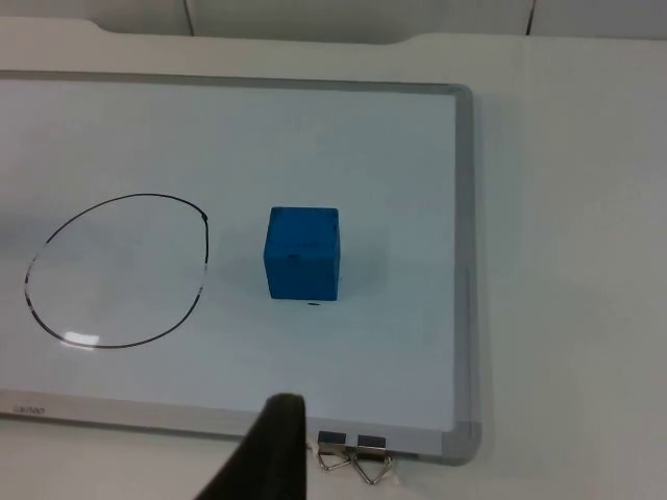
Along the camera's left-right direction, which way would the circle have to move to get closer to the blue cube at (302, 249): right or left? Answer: right
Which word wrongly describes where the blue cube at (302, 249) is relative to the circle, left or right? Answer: left
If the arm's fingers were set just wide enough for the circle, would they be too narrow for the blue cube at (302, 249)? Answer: no
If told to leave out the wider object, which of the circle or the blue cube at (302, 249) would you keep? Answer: the blue cube
